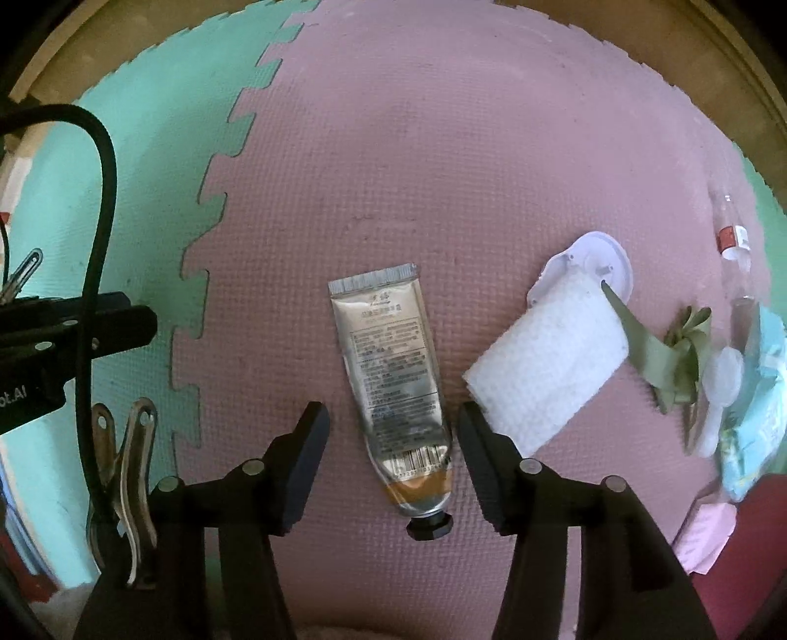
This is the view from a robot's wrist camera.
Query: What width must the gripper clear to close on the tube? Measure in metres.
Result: Approx. 0.031 m
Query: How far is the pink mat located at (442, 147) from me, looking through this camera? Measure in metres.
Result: Approx. 0.118 m
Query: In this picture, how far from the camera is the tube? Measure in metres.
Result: Approx. 0.110 m
